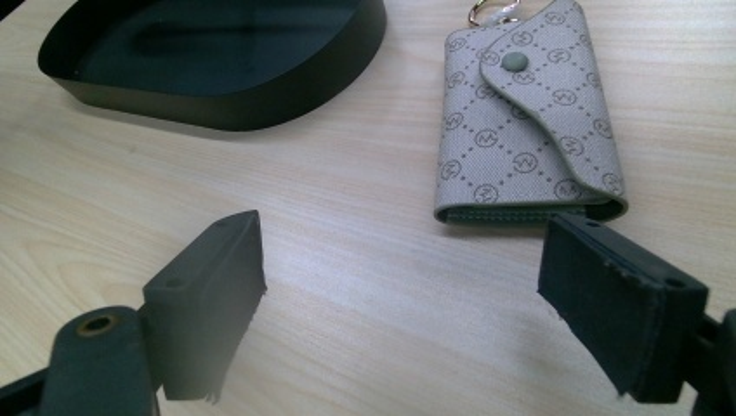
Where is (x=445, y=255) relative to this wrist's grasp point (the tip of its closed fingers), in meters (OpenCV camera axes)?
(0.022, 0.013, 0.038)

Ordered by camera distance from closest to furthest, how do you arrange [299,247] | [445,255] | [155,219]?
[445,255] → [299,247] → [155,219]

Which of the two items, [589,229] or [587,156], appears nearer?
[589,229]

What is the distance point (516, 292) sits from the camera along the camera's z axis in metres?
0.136

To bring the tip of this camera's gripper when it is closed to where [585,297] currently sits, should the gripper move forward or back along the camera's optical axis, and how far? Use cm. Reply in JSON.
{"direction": "back", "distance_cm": 3.3}

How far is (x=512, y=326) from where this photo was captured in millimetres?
131

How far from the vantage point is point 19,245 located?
22.8cm

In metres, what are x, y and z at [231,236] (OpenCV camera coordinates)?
(-0.029, 0.006, 0.082)

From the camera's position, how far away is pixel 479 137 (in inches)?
5.82

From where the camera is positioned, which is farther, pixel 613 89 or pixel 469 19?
pixel 469 19

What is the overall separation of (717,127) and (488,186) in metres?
0.095

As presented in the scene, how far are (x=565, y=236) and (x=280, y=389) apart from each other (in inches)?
4.51

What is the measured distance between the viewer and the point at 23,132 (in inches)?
11.85

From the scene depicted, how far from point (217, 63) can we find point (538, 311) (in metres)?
0.255

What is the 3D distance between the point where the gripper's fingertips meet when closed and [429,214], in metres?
0.053

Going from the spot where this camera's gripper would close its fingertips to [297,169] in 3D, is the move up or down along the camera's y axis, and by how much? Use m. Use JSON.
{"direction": "up", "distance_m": 0.027}

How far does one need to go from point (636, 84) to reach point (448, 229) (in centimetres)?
10.8

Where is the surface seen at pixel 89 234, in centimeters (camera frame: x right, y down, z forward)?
(-16.0, 1.6, 21.6)

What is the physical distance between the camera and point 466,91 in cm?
16.2

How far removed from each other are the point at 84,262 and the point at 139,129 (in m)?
0.098

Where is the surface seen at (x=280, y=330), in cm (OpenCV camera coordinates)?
(-3.6, 5.0, 15.4)

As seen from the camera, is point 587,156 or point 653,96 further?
point 653,96

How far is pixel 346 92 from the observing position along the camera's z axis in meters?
0.216

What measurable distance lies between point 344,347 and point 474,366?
48 millimetres

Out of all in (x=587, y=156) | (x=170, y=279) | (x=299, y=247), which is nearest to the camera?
(x=170, y=279)

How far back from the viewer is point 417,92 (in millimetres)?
201

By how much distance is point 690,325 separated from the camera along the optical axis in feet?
0.202
